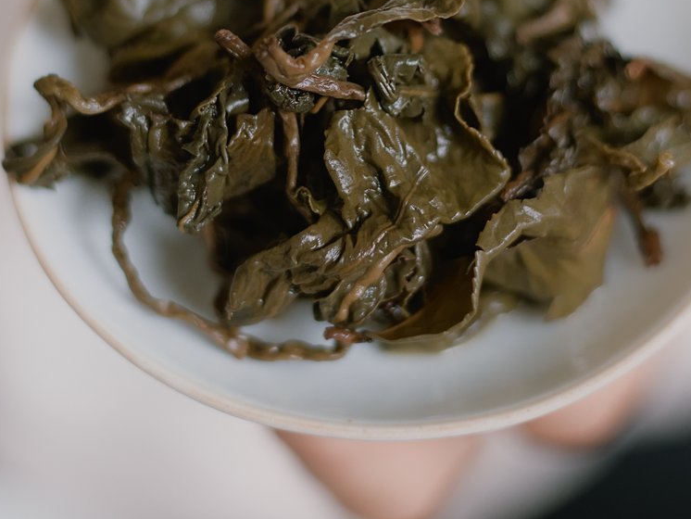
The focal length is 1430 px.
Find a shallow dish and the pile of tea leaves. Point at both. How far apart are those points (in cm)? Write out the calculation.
Shallow dish: at (518, 339), depth ≈ 19.3 cm
Pile of tea leaves: at (365, 118), depth ≈ 18.6 cm
Offset across the image ≈ 3.6 cm
Depth offset = 19.3 − 18.6 = 0.7 cm
Straight-line distance = √(offset across the image² + depth offset²) = √(3.6² + 0.7²) = 3.7 cm
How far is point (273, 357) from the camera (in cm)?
18.8
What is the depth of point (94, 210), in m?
0.196
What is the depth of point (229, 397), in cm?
18.1
